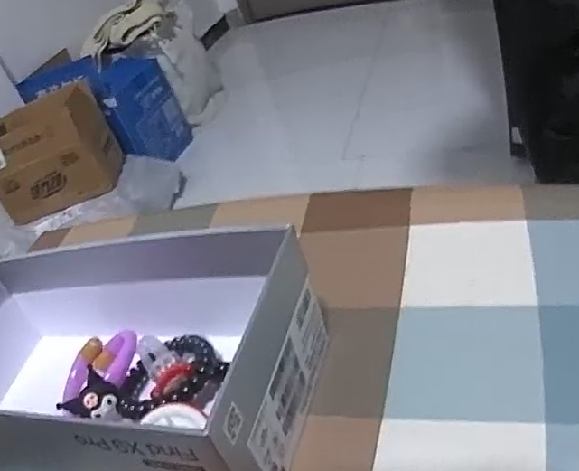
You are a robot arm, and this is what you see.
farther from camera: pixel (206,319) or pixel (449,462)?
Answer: pixel (206,319)
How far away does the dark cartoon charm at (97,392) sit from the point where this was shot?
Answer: 22.1cm
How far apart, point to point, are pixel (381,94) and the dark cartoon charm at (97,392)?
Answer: 137.4cm
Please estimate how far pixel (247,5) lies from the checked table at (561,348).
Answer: 253.0cm
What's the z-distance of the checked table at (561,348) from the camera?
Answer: 20.6cm
